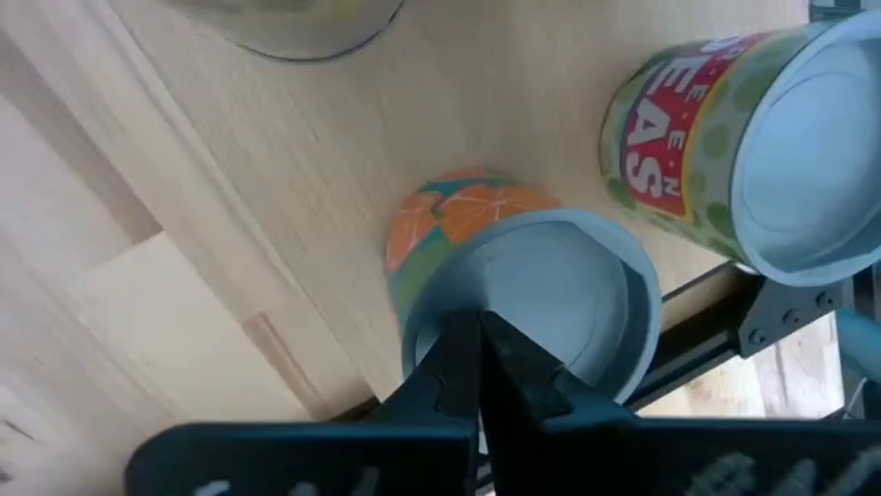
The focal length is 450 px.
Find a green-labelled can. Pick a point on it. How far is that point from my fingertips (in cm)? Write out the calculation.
Where the fingertips would meet: at (480, 328), depth: about 10.9 cm
Green-labelled can: at (730, 143), depth: about 10.2 cm
Forward = object depth - fingertip depth = 10.2 - 10.9 = -0.7 cm
Right of the fingertips: about 5.7 cm
Down from the fingertips: about -4.3 cm
Straight-line distance = sqrt(forward^2 + right^2 + down^2) = sqrt((-0.7)^2 + 5.7^2 + (-4.3)^2) = 7.2 cm
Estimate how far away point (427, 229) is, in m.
0.122
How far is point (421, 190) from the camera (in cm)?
14.9
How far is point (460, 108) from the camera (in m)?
0.148
